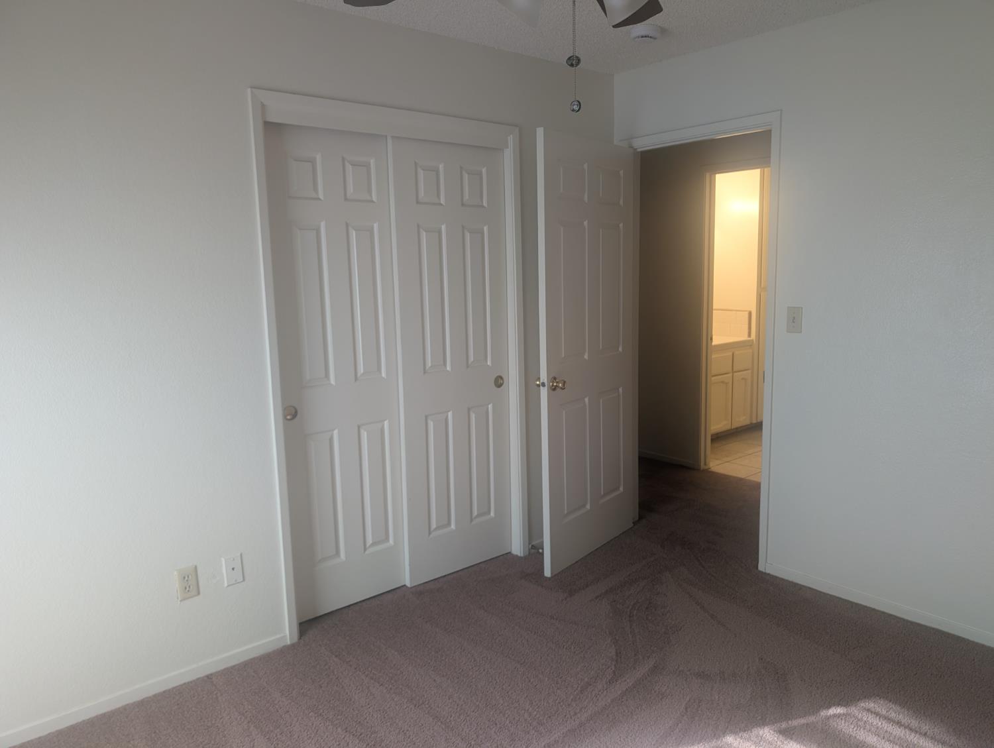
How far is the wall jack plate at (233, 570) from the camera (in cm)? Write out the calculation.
Opposite edges: (231, 555), (234, 585)
Actual size: about 11.0 cm
Size in pixels = sqrt((234 - 231)^2 + (585 - 555)^2) = 30 px
Focal length: about 690 px
Distance = focal length * actual size / size in pixels = 690 * 11.0 / 30 = 253.0 cm
